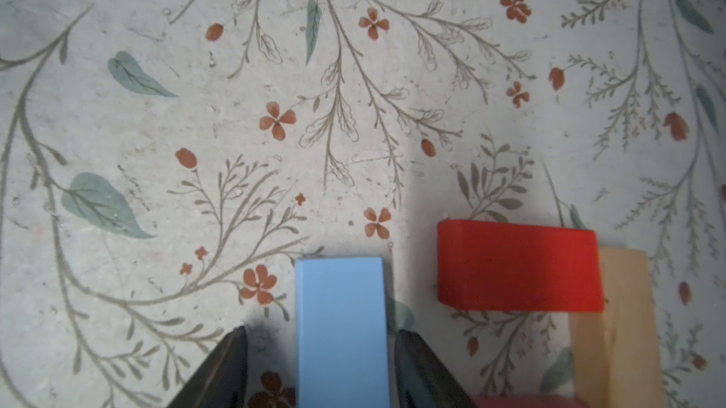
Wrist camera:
How far is it from the fingertips to the light blue block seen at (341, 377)?
Answer: 0.4 inches.
